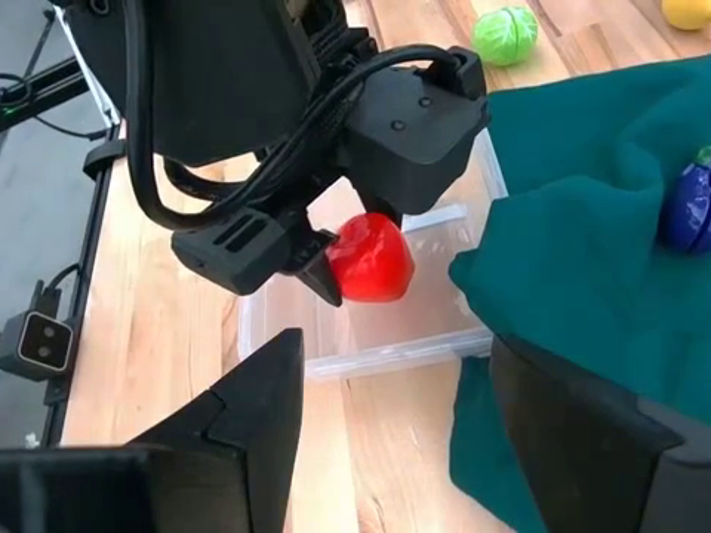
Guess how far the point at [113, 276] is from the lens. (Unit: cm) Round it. Roughly 46 cm.
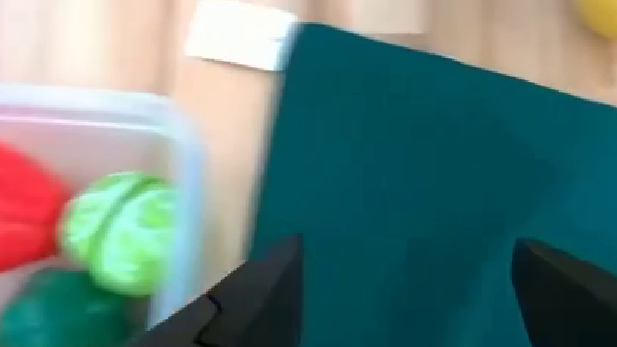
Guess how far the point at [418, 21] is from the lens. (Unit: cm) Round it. Roughly 25 cm.
